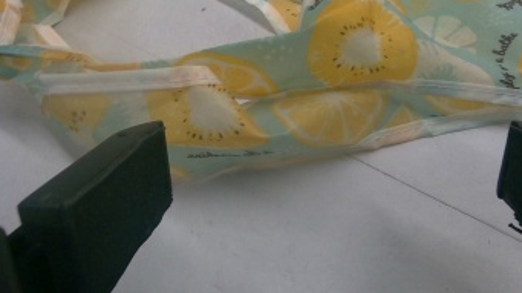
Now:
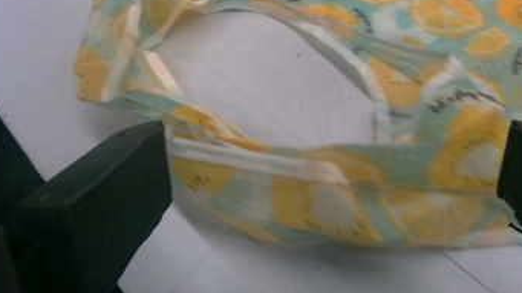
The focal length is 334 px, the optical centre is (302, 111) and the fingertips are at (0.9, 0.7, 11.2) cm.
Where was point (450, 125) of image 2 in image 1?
[322, 13]
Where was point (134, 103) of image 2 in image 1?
[3, 57]
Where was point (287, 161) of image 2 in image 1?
[155, 72]
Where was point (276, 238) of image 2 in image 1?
[179, 172]
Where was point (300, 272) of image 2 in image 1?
[212, 203]
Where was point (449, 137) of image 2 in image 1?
[319, 22]
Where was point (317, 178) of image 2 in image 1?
[188, 83]
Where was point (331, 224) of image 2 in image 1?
[212, 129]
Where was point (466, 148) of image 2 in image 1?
[342, 34]
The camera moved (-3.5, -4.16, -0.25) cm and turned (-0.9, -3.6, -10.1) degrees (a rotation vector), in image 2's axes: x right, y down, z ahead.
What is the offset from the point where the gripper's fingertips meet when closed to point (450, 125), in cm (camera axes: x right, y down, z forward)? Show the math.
Match in image 1: (322, 13)
Lens distortion: small
Corrected for the turn = (322, 13) rotated by (0.9, 3.6, 10.1) degrees = (361, 14)
Disparity in y = 14 - 125 = -111 px
Pixels from centre = 14 - 111 = -97 px
Depth = (focal length * move down - pixels from centre * move ahead) / disparity = (334 * (-4.16) - (-97) * (-0.25)) / (-111) = (-1389.44 - 24.25) / (-111) = -1413.69 / (-111) = 12.7 cm
Right of the camera = (x - centre x) * depth / focal length = (450 - 302) * 12.7 / 334 = 5.6 cm
Down from the camera = (y - centre y) * depth / focal length = (125 - 111) * 12.7 / 334 = 0.5 cm
Offset = (right, down, depth) - fingertips = (5.6, 0.5, 12.7) - (0.9, 0.7, 11.2) = (4.7, -0.2, 1.5) cm
Between the fingers? maybe
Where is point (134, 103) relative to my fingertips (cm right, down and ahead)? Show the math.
Match in image 1: (3, 57)
Lens distortion: small
Corrected for the turn = (3, 57) rotated by (0.9, 3.6, 10.1) degrees = (51, 7)
Disparity in y = 7 - 103 = -96 px
Pixels from centre = 7 - 111 = -104 px
Depth = (focal length * move down - pixels from centre * move ahead) / disparity = (334 * (-4.16) - (-104) * (-0.25)) / (-96) = (-1389.44 - 26) / (-96) = -1415.44 / (-96) = 14.7 cm
Right of the camera = (x - centre x) * depth / focal length = (134 - 302) * 14.7 / 334 = -7.4 cm
Down from the camera = (y - centre y) * depth / focal length = (103 - 111) * 14.7 / 334 = -0.4 cm
Offset = (right, down, depth) - fingertips = (-7.4, -0.4, 14.7) - (0.9, 0.7, 11.2) = (-8.3, -1.1, 3.5) cm
Between the fingers? no
